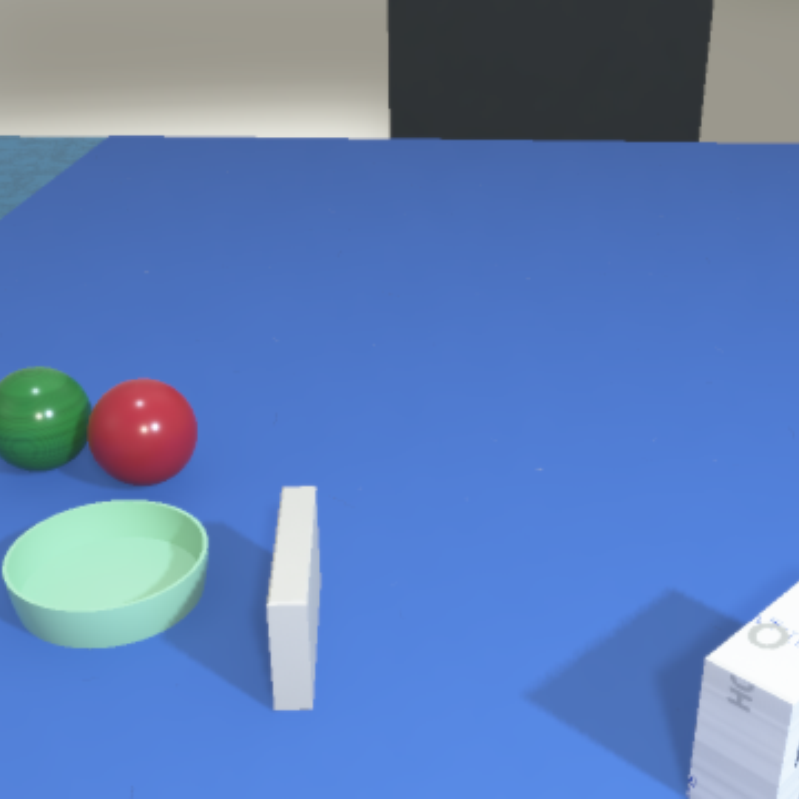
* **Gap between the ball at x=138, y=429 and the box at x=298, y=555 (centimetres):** 7.6
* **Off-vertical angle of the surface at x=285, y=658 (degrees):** 0
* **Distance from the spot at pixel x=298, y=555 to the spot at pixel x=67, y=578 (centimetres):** 10.3
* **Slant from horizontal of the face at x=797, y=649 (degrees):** 0
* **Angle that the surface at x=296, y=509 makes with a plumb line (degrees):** 90
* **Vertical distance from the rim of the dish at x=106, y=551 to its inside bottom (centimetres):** 1.4
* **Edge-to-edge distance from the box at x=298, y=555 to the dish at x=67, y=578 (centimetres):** 2.7
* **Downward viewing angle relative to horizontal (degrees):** 26
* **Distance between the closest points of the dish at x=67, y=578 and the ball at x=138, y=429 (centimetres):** 2.2
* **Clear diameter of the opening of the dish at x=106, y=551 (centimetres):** 6.5
